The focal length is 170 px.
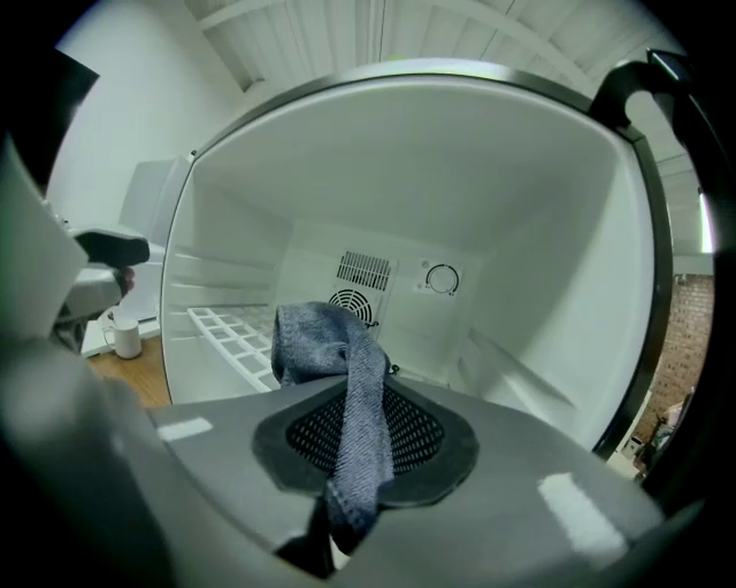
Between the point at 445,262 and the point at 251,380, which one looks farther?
the point at 445,262

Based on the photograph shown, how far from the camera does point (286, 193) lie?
0.632ft

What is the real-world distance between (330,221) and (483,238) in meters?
0.227

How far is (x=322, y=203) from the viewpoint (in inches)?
8.23

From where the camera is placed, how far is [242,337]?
18.0 cm

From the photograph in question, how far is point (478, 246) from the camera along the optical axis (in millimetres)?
175

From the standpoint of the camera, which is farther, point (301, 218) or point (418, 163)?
point (301, 218)

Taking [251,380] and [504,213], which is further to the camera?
[251,380]

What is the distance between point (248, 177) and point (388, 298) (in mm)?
245

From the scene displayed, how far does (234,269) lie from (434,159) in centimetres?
30.5

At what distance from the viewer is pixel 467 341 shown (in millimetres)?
191

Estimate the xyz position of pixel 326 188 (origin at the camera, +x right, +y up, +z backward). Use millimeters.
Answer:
(-48, 106, -163)

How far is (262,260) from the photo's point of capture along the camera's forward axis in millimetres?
286

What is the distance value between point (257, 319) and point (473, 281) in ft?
1.076

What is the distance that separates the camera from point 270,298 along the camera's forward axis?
322 mm

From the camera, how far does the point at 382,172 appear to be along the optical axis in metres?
0.114

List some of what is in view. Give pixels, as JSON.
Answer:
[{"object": "blue-grey cloth", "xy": [344, 369]}]

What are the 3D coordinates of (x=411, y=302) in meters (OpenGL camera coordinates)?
(0.057, -0.018, -0.249)
